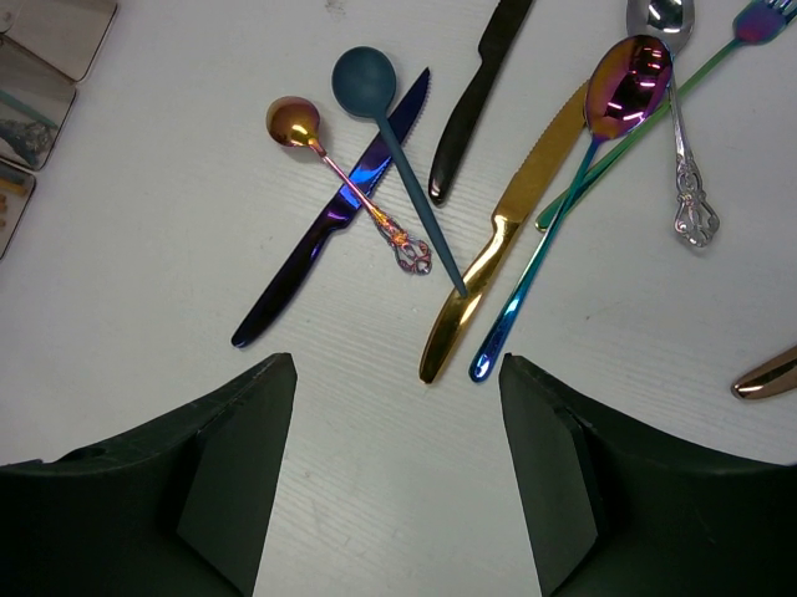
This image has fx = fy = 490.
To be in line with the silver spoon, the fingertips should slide 14.8 cm to the right.
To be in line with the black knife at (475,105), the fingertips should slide 4.7 cm to the right.
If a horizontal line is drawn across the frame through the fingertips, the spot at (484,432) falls below it.
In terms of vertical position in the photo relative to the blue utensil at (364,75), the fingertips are further down.
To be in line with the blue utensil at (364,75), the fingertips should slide 2.0 cm to the left.
